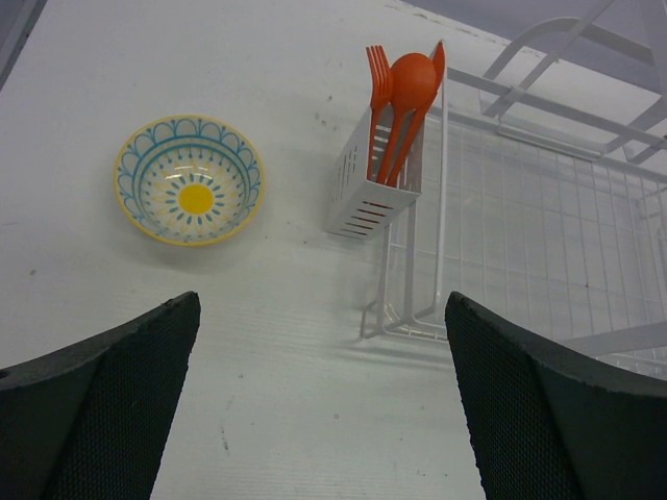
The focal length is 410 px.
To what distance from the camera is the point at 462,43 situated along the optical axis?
573 millimetres

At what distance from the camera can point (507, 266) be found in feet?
1.518

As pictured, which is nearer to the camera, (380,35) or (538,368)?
(538,368)

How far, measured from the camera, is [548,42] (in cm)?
62.8

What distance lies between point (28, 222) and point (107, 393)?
330 millimetres

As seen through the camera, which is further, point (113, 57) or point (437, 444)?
point (113, 57)

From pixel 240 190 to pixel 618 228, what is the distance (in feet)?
1.614

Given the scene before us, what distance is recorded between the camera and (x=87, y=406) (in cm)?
8.7

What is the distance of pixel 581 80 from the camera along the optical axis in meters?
0.622

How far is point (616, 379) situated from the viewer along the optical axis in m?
0.069

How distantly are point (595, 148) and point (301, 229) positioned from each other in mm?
384

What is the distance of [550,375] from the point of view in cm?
7.3

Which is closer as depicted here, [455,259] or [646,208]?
[455,259]

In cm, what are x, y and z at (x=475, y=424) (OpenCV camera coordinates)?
(3.8, 4.9, 11.5)

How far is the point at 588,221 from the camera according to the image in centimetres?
52.5

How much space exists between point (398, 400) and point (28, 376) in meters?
0.340

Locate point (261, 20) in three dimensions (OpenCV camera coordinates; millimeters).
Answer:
(-95, -280, 484)

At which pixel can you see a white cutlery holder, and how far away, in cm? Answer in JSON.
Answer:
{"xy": [373, 188], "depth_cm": 31.3}
